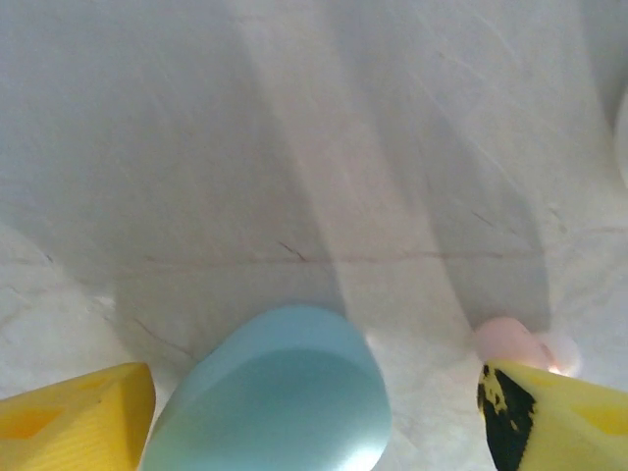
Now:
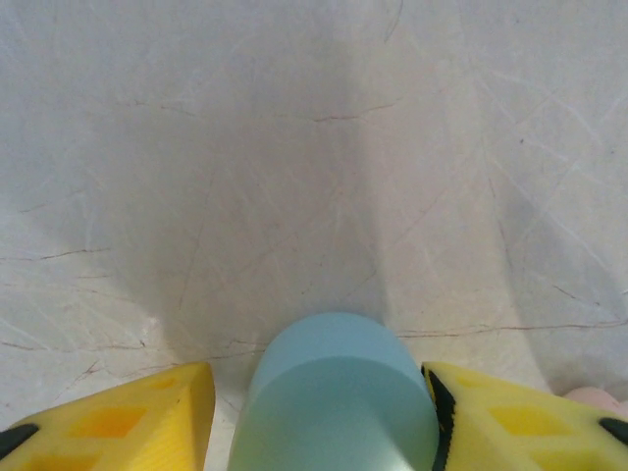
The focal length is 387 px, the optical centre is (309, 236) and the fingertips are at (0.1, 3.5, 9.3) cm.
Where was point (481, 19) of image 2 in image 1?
out of view
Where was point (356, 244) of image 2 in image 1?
[274, 158]
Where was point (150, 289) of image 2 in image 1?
[58, 199]
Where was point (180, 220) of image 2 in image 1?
[87, 121]
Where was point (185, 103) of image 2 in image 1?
out of view
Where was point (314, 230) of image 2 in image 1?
[230, 140]
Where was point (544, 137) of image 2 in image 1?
[462, 53]
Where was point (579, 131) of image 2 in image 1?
[497, 49]
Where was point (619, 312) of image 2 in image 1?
[533, 241]
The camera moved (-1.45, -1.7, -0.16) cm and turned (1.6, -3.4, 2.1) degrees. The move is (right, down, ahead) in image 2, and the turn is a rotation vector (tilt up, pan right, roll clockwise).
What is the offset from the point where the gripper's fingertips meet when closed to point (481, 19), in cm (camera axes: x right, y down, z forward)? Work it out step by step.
Match in image 1: out of view, so can't triangulate
Estimated depth: about 7.7 cm
Right of the camera = (x - centre x) * depth / focal length = (481 - 309) * 7.7 / 387 = 3.4 cm
Down from the camera = (y - centre y) * depth / focal length = (19 - 236) * 7.7 / 387 = -4.3 cm
From the fingertips = (right, down, depth) - fingertips = (3.4, -4.3, 7.7) - (0.1, 3.5, 9.3) = (3.3, -7.8, -1.6) cm
Between the fingers? no
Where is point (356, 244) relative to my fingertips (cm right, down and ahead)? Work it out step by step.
Match in image 1: (274, 158)
Lens distortion: small
Without the rotation = (274, 158) rotated by (-1.6, 3.4, -2.1) degrees = (295, 170)
Shift in y = 170 - 244 = -74 px
Pixels from centre = 170 - 236 = -66 px
Depth = (focal length * move down - pixels from centre * move ahead) / shift = (387 * (-1.7) - (-66) * (-0.16)) / (-74) = (-657.9 - 10.56) / (-74) = -668.46 / (-74) = 9.0 cm
Right of the camera = (x - centre x) * depth / focal length = (356 - 309) * 9.0 / 387 = 1.1 cm
Down from the camera = (y - centre y) * depth / focal length = (244 - 236) * 9.0 / 387 = 0.2 cm
From the fingertips = (right, down, depth) - fingertips = (1.1, 0.2, 9.0) - (0.1, 3.5, 9.3) = (1.0, -3.3, -0.3) cm
Between the fingers? no
